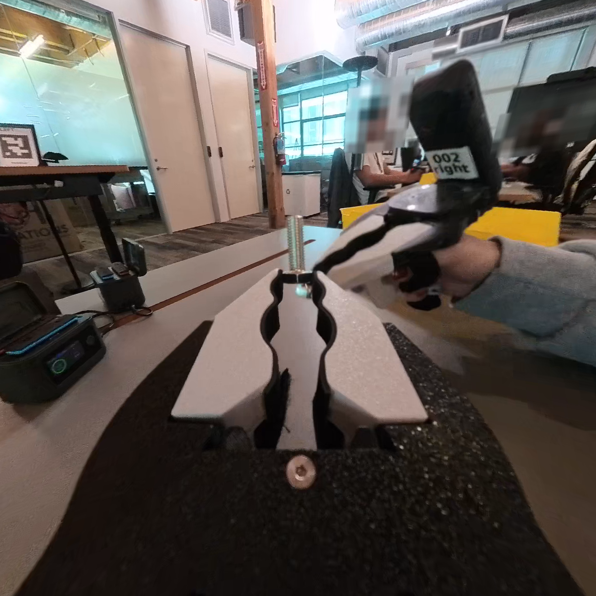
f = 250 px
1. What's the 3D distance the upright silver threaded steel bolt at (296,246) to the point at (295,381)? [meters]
about 0.147 m
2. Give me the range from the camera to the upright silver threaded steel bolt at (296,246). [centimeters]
about 13.4 cm
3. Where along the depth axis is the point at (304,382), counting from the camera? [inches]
about 9.2 in
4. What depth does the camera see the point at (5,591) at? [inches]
about 4.8 in
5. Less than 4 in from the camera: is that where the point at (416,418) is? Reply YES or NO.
YES
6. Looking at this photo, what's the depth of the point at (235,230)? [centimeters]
about 394.2 cm
